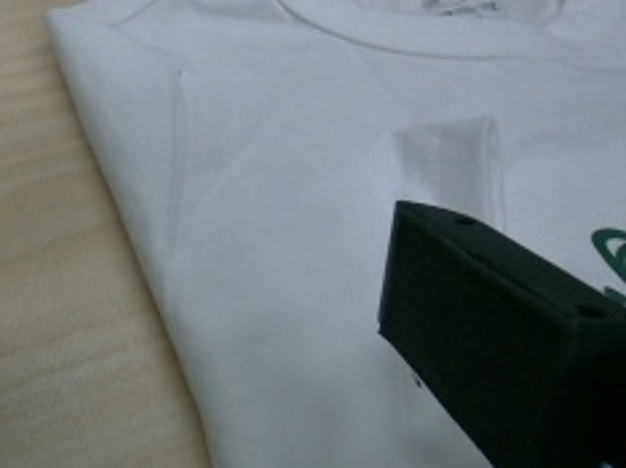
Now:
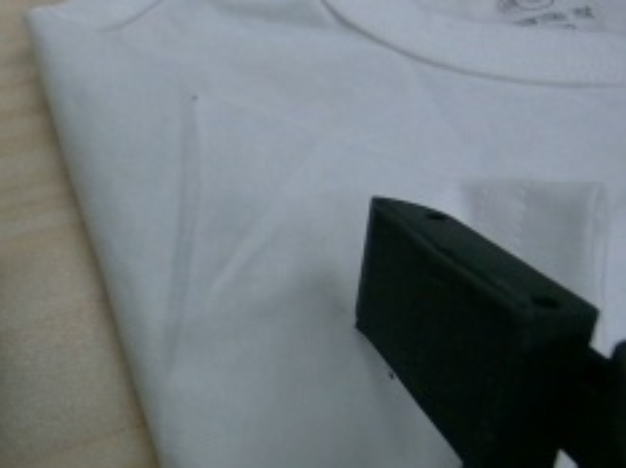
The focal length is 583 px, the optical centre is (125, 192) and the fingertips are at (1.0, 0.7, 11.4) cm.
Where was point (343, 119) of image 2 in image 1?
[300, 87]
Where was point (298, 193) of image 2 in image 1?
[265, 138]
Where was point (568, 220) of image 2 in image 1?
[468, 145]
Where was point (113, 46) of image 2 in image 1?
[115, 36]
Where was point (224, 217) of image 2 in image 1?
[207, 154]
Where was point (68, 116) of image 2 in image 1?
[82, 85]
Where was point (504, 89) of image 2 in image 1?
[427, 63]
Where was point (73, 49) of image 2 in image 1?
[84, 38]
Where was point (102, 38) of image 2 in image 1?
[107, 31]
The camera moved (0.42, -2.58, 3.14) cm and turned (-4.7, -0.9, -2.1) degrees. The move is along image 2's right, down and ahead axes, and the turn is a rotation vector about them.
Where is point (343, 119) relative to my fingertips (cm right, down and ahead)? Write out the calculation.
Match in image 1: (300, 87)
Lens distortion: small
With the camera's turn undone = (300, 87) rotated by (4.7, 0.9, 2.1) degrees = (318, 43)
Shift in y = 43 - 119 = -76 px
Pixels from centre = 43 - 192 = -149 px
Depth = (focal length × move down - pixels from centre × move ahead) / shift = (583 × (-2.58) - (-149) × 3.14) / (-76) = (-1504.14 - (-467.86)) / (-76) = -1036.28 / (-76) = 13.6 cm
Right of the camera = (x - centre x) × depth / focal length = (343 - 125) × 13.6 / 583 = 5.1 cm
Down from the camera = (y - centre y) × depth / focal length = (119 - 192) × 13.6 / 583 = -1.7 cm
From the fingertips = (right, down, depth) - fingertips = (5.1, -1.7, 13.6) - (1.0, 0.7, 11.4) = (4.1, -2.4, 2.2) cm
Between the fingers? no
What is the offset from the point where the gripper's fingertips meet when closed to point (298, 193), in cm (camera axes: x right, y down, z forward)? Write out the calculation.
Match in image 1: (265, 138)
Lens distortion: small
With the camera's turn undone = (265, 138) rotated by (4.7, 0.9, 2.1) degrees = (279, 94)
Shift in y = 94 - 193 = -99 px
Pixels from centre = 94 - 192 = -98 px
Depth = (focal length × move down - pixels from centre × move ahead) / shift = (583 × (-2.58) - (-98) × 3.14) / (-99) = (-1504.14 - (-307.72)) / (-99) = -1196.42 / (-99) = 12.1 cm
Right of the camera = (x - centre x) × depth / focal length = (298 - 125) × 12.1 / 583 = 3.6 cm
Down from the camera = (y - centre y) × depth / focal length = (193 - 192) × 12.1 / 583 = 0.0 cm
From the fingertips = (right, down, depth) - fingertips = (3.6, 0.0, 12.1) - (1.0, 0.7, 11.4) = (2.6, -0.7, 0.7) cm
Between the fingers? maybe
